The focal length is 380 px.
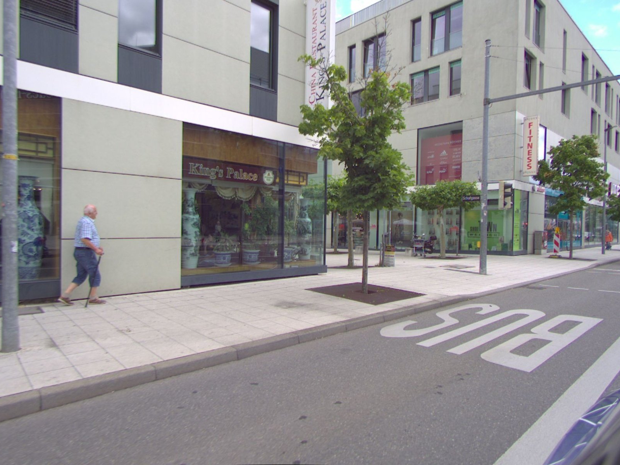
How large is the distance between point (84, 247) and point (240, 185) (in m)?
4.38

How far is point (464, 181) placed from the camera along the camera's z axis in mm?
20268

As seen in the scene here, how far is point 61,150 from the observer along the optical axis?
658cm

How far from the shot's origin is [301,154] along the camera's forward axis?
36.0 ft

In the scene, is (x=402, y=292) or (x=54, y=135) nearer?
(x=54, y=135)

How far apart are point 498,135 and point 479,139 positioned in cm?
101

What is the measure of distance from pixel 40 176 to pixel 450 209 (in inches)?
783

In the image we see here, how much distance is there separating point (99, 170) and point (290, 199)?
5.49 m

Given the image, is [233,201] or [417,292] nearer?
[417,292]

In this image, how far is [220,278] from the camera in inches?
352

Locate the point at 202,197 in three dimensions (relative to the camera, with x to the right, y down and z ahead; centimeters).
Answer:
(-436, -136, 1533)

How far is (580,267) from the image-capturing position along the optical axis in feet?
53.5

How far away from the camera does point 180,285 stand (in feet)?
27.1

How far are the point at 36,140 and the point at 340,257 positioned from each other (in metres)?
16.2

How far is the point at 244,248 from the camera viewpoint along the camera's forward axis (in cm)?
996

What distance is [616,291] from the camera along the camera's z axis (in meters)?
10.3

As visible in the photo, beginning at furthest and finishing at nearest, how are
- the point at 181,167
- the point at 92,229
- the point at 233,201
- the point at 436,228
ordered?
the point at 436,228, the point at 233,201, the point at 181,167, the point at 92,229

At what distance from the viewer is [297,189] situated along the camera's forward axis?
37.4 ft

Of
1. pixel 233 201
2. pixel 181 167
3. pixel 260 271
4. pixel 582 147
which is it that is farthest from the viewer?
pixel 582 147

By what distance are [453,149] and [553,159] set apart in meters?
6.37

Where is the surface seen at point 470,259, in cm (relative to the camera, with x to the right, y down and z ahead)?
(748, 120, 1868)

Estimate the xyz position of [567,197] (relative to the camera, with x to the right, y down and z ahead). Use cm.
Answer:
(1351, -180, 2127)

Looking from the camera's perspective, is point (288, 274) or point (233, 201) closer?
point (288, 274)
